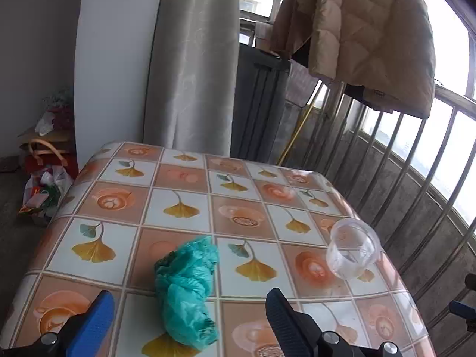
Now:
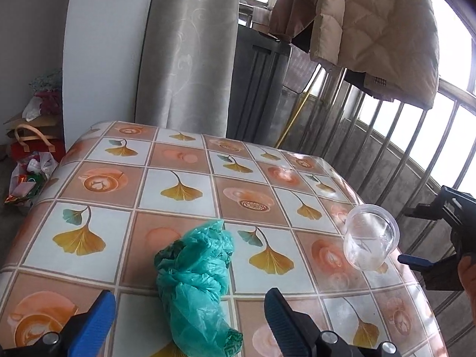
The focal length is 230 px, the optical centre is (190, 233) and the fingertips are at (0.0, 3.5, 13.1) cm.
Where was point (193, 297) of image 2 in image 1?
[179, 294]
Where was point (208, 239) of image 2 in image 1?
[194, 251]
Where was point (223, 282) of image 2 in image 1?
[207, 285]
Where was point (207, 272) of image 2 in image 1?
[193, 277]
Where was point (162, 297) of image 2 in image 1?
[158, 296]
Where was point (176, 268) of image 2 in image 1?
[170, 273]
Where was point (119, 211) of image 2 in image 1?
[127, 227]
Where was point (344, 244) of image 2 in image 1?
[327, 255]
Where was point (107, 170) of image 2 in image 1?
[117, 190]
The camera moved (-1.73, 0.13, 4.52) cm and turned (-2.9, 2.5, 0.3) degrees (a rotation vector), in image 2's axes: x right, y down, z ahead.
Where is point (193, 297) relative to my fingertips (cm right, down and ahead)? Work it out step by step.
Same point in image 1: (179, 294)
Lens distortion: small
With the camera's turn undone = (179, 294) rotated by (2.9, -2.5, -0.3) degrees = (169, 282)
Parallax in x = 169 − 193 = -24 px
Pixels from centre = 169 − 190 = -21 px
Depth = (focal length × move right − pixels from centre × move ahead) / parallax = (230 × (-1.73) − (-21) × 4.52) / (-24) = (-397.9 − (-94.92)) / (-24) = -302.98 / (-24) = 12.6 cm
Right of the camera = (x − centre x) × depth / focal length = (193 − 190) × 12.6 / 230 = 0.2 cm
Down from the camera = (y − centre y) × depth / focal length = (297 − 233) × 12.6 / 230 = 3.5 cm
Offset = (right, down, depth) − fingertips = (0.2, 3.5, 12.6) − (0.0, 3.5, 13.1) = (0.2, 0.0, -0.5) cm
Is that point where the fingertips would close? yes
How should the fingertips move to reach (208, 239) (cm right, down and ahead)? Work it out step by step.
Same point in image 1: (194, 251)
Lens distortion: small
With the camera's turn undone = (194, 251) rotated by (2.9, -2.5, -0.3) degrees = (184, 239)
Parallax in x = 184 − 208 = -24 px
Pixels from centre = 184 − 190 = -6 px
Depth = (focal length × move right − pixels from centre × move ahead) / parallax = (230 × (-1.73) − (-6) × 4.52) / (-24) = (-397.9 − (-27.12)) / (-24) = -370.78 / (-24) = 15.4 cm
Right of the camera = (x − centre x) × depth / focal length = (208 − 190) × 15.4 / 230 = 1.2 cm
Down from the camera = (y − centre y) × depth / focal length = (239 − 233) × 15.4 / 230 = 0.4 cm
Offset = (right, down, depth) − fingertips = (1.2, 0.4, 15.4) − (0.0, 3.5, 13.1) = (1.2, -3.1, 2.3) cm
Is that point where the fingertips would close? no
